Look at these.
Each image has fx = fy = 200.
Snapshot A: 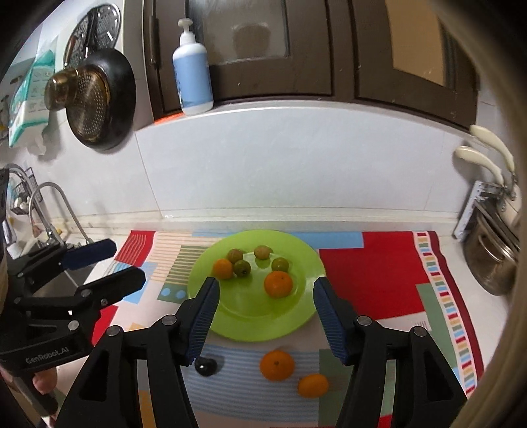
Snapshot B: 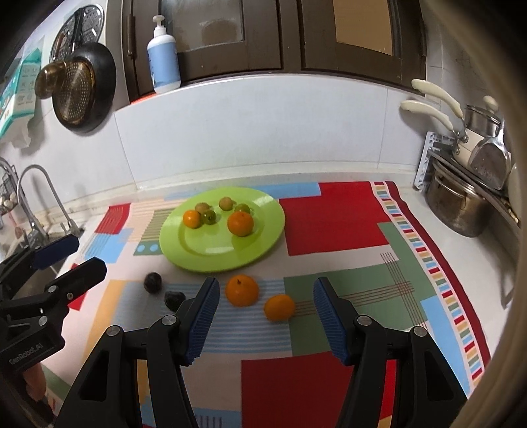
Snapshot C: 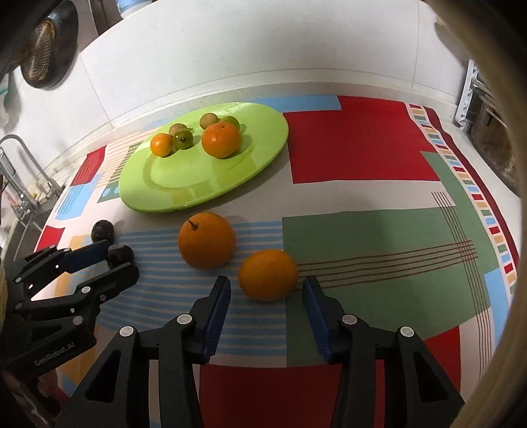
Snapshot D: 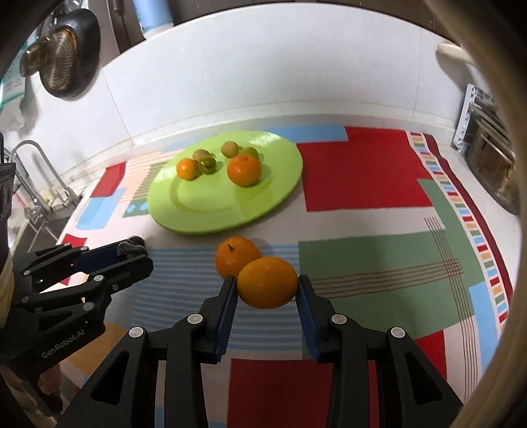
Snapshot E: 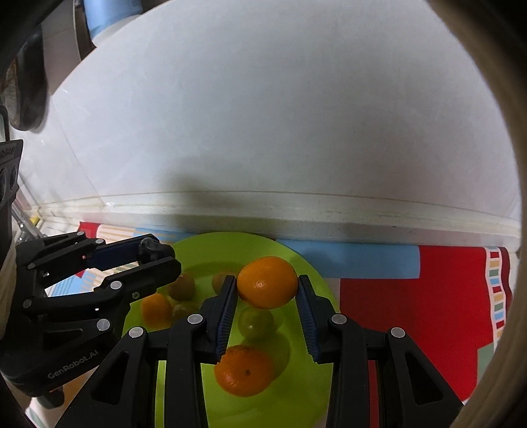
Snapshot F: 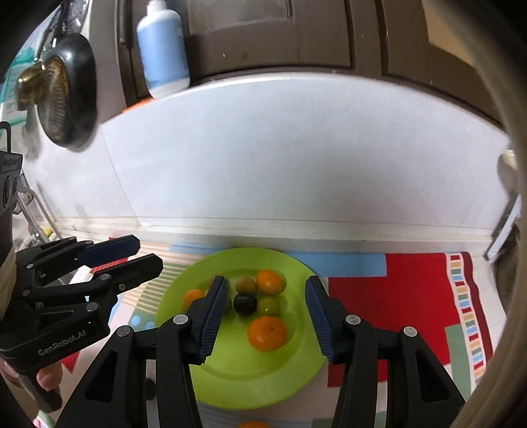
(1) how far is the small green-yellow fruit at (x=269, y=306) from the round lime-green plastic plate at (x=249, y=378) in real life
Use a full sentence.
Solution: Measured point to point, the round lime-green plastic plate at (x=249, y=378) and the small green-yellow fruit at (x=269, y=306) are 87 mm apart.
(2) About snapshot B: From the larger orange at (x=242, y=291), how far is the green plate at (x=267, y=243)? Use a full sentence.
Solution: Measured in 3D, the distance from the larger orange at (x=242, y=291) to the green plate at (x=267, y=243) is 90 mm.
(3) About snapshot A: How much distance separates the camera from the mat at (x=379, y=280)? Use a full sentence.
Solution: The camera sees the mat at (x=379, y=280) at a depth of 296 mm.
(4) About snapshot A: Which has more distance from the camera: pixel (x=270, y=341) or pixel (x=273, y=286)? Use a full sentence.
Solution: Checking pixel (x=273, y=286) against pixel (x=270, y=341), the farther from the camera turns out to be pixel (x=273, y=286).
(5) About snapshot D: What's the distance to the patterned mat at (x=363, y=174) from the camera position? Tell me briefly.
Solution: The depth of the patterned mat at (x=363, y=174) is 245 mm.
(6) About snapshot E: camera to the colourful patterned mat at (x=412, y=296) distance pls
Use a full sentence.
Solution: The distance between the lens and the colourful patterned mat at (x=412, y=296) is 151 mm.
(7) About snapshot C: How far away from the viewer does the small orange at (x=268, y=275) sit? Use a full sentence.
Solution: Looking through the camera, the small orange at (x=268, y=275) is about 108 mm away.
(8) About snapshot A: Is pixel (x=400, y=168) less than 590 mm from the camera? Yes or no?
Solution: yes
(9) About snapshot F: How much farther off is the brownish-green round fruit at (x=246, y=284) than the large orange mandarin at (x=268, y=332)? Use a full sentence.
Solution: Subtracting the depth of the large orange mandarin at (x=268, y=332) from that of the brownish-green round fruit at (x=246, y=284) gives 62 mm.
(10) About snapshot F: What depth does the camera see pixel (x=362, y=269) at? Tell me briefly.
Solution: The camera is separated from pixel (x=362, y=269) by 261 mm.
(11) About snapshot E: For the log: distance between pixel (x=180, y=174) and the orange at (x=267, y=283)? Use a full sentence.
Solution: The distance from pixel (x=180, y=174) to the orange at (x=267, y=283) is 143 mm.
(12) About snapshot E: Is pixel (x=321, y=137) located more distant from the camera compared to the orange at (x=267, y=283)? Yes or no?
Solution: yes
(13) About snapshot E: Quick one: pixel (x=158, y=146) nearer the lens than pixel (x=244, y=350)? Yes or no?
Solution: no
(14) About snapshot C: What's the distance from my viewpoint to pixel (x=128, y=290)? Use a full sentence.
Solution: From where the picture was taken, pixel (x=128, y=290) is about 138 mm away.
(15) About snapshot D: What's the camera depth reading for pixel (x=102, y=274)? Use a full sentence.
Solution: The estimated depth of pixel (x=102, y=274) from the camera is 93 mm.
